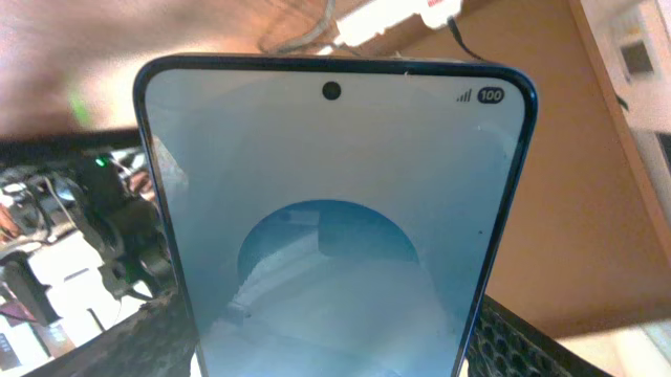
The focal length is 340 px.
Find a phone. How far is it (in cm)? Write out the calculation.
Position in the image: (337, 162)
Endpoints: (161, 215), (505, 217)
Size in the image = √((505 − 161)² + (217 − 215)²) = 344 px
Actual size ≈ 7.3 cm
Distance = focal length × actual size ÷ size in the image = 340 × 7.3 ÷ 344 = 7.2 cm
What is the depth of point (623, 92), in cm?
66.3
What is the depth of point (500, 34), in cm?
74.8
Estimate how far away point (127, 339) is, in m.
0.064
